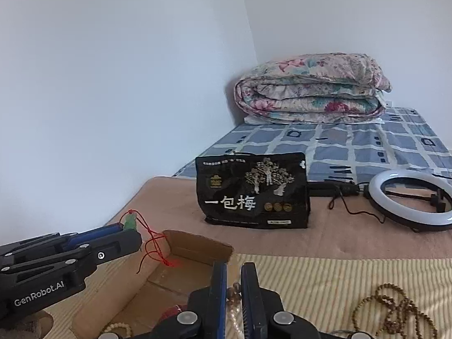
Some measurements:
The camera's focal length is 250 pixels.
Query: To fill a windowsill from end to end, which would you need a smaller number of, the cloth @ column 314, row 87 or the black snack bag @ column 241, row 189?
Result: The cloth.
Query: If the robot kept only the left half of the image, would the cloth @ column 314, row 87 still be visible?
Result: No.
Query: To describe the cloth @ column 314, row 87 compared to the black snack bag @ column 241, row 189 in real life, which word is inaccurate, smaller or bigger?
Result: Smaller.
